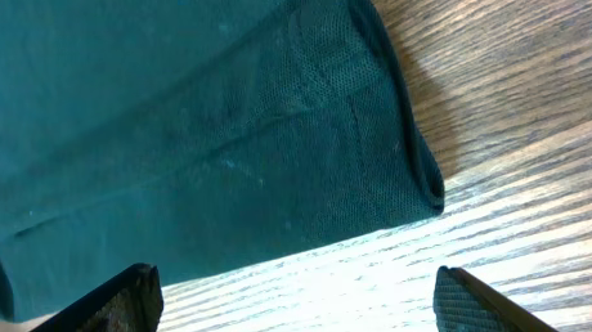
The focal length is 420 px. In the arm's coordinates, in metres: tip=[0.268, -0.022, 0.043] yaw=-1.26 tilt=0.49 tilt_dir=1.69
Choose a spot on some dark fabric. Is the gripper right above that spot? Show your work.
Dark fabric: pixel (139, 62)
Spot straight below the gripper: (369, 193)
Offset right in the image ≈ -0.107 m
Offset up in the image ≈ 0.033 m
Image right, in the arm's axes = (cos(yaw), sin(yaw)) = (cos(-1.26), sin(-1.26)) = (0.306, -0.952)
Image up, in the arm's axes = (-sin(yaw), cos(yaw)) = (0.952, 0.306)
Move = offset right × image right + offset up × image up = -0.107 × (0.306, -0.952) + 0.033 × (0.952, 0.306) = (-0.001, 0.112) m
Target = tip + move = (0.268, -0.022) + (-0.001, 0.112) = (0.267, 0.090) m
Length of the move = √((-0.001)² + 0.112²) = 0.112 m
Lined up (within 0.02 m)? 0.112 ≥ 0.02, so no
